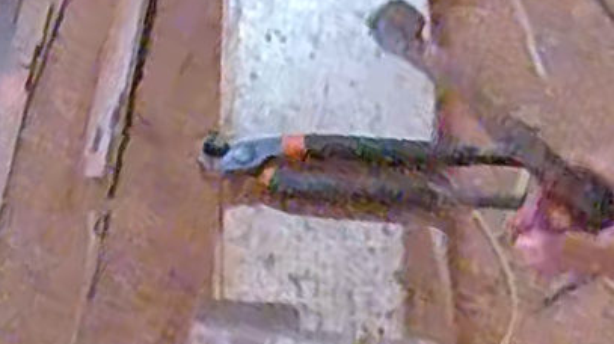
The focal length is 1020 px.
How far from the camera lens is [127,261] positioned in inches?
51.39

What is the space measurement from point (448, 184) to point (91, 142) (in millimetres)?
841

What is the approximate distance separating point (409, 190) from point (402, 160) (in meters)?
0.02

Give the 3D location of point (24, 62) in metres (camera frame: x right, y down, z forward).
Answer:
(-0.401, -0.155, 1.439)

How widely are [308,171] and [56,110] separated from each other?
0.86m

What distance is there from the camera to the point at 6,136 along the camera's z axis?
1379 millimetres

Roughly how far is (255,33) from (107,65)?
0.80m

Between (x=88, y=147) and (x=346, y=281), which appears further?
(x=88, y=147)

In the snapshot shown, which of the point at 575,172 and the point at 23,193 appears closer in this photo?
the point at 575,172

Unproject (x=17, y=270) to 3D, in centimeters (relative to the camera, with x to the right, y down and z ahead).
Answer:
(-36.6, 12.5, 129.2)

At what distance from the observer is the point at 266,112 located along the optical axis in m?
0.67

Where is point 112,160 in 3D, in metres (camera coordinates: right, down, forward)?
(-0.263, -0.015, 1.376)

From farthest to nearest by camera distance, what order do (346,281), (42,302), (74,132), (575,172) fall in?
(74,132), (42,302), (346,281), (575,172)

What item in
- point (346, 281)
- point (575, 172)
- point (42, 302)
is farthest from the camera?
point (42, 302)

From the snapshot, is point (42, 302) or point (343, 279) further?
point (42, 302)

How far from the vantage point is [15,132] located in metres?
1.39

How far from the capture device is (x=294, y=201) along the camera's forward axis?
637 millimetres

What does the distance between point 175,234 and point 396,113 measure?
2.355 feet

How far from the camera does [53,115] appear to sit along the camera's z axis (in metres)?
1.42

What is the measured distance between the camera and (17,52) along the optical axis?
4.713 feet

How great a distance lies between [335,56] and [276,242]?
0.15m

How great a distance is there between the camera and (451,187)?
0.64 meters

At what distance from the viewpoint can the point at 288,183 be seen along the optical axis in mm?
639
